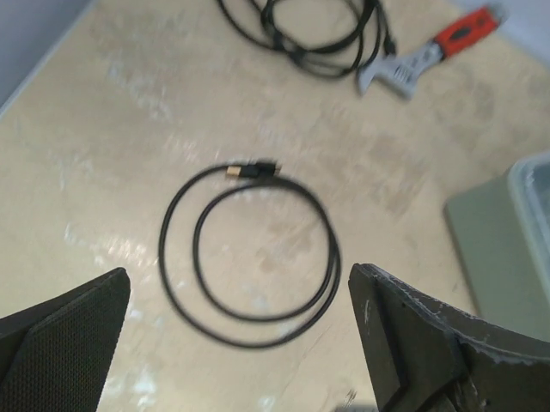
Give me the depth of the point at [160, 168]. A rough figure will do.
Around 35 cm

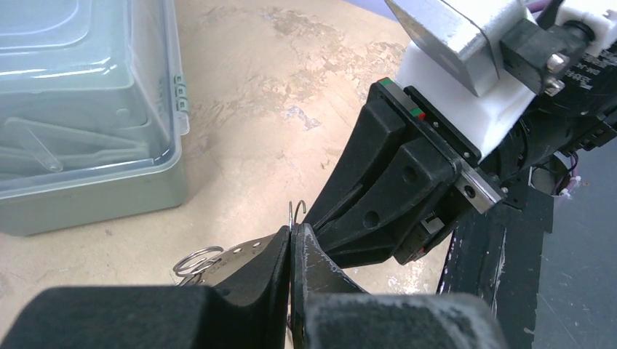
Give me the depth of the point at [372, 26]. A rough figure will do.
Around 64 cm

